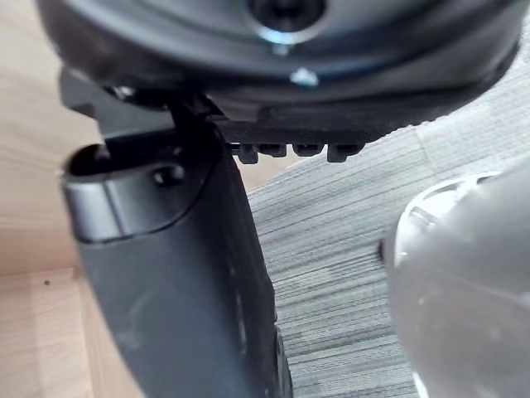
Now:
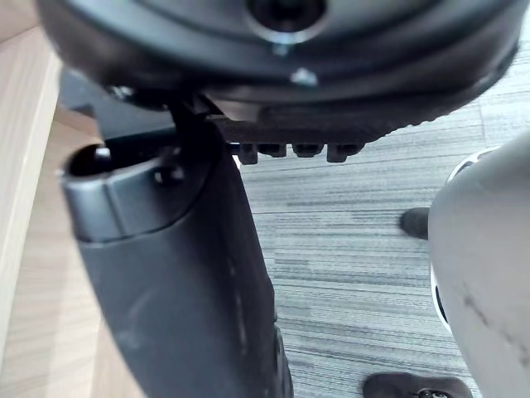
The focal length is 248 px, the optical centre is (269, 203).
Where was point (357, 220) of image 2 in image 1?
[336, 275]
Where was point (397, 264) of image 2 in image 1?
[389, 312]
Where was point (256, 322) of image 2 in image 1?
on the gripper
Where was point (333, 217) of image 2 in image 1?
[311, 278]
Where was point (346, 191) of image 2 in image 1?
[315, 246]
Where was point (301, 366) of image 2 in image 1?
out of view
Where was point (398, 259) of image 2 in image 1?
[388, 307]
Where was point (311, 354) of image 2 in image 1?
out of view
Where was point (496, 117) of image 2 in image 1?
[433, 137]
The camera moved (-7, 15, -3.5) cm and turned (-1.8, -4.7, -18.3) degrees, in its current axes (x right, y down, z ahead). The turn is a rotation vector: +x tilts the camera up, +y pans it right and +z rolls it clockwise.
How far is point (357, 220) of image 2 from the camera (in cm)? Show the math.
In image 1: (336, 275)
Lens distortion: small
With the camera's turn undone = (336, 275) rotated by (1.8, 4.7, 18.3) degrees = (332, 289)
Disparity in y = 289 - 220 = 69 px
Pixels from centre = 289 - 203 = 86 px
Depth = (focal length * move down - pixels from centre * move ahead) / disparity = (248 * 15 - 86 * (-3.5)) / 69 = (3720 - (-301)) / 69 = 4021 / 69 = 58.3 cm
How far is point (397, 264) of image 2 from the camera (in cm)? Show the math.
In image 1: (389, 312)
Lens distortion: small
With the camera's turn undone = (389, 312) rotated by (1.8, 4.7, 18.3) degrees = (372, 343)
Disparity in y = 343 - 264 = 79 px
Pixels from centre = 343 - 203 = 140 px
Depth = (focal length * move down - pixels from centre * move ahead) / disparity = (248 * 15 - 140 * (-3.5)) / 79 = (3720 - (-490)) / 79 = 4210 / 79 = 53.3 cm
